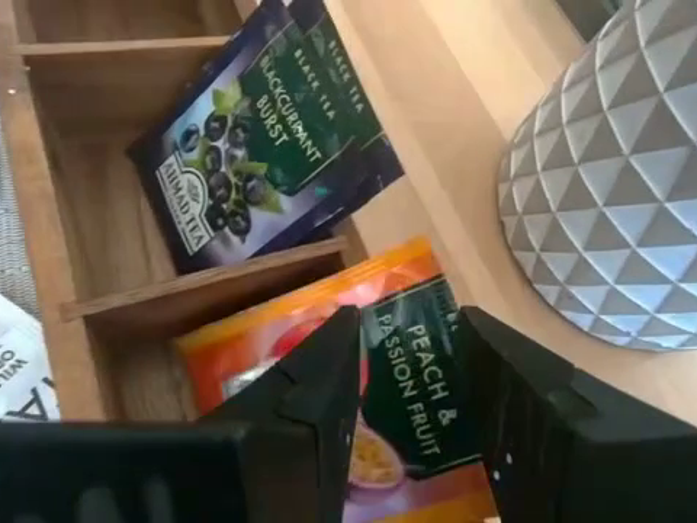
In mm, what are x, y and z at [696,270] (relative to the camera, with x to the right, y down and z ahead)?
(108, 3, 143)

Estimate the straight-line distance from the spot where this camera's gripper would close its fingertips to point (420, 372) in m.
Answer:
0.008

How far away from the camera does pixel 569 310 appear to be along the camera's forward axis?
0.189 metres

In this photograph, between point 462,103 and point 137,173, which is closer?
point 137,173

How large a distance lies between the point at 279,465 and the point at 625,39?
6.43 inches

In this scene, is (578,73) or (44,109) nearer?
(44,109)

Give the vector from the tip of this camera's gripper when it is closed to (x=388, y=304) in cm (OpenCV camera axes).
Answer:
(-0.4, -0.9, 0.4)

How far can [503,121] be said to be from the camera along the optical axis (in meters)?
0.237

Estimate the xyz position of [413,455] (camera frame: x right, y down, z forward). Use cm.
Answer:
(1.4, 4.3, 10.5)

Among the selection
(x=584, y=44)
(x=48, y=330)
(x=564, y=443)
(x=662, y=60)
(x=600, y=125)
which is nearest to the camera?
(x=564, y=443)

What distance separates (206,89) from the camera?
0.478 feet

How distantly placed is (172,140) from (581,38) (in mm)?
255

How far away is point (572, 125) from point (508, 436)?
12.7 cm

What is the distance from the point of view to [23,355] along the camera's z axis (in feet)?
0.462

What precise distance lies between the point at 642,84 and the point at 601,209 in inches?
1.57

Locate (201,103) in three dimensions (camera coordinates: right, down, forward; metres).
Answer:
(-0.045, -0.049, 0.147)

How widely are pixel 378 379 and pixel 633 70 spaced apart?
120mm

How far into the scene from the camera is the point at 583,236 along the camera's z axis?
16.6 centimetres

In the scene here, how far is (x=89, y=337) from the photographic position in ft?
0.354

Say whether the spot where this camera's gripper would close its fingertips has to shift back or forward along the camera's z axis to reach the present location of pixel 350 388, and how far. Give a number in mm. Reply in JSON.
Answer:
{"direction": "back", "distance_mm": 23}

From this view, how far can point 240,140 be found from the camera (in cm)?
13.8

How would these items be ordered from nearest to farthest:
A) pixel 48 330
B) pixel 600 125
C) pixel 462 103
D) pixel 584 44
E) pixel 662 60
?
pixel 48 330
pixel 662 60
pixel 600 125
pixel 462 103
pixel 584 44

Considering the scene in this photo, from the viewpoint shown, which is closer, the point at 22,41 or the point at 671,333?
the point at 22,41

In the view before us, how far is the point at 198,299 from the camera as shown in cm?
12.3

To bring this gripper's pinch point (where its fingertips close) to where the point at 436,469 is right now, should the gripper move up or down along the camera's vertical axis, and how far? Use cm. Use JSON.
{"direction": "down", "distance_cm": 2.7}

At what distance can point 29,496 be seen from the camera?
3.6 centimetres

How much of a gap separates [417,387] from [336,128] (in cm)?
6.8
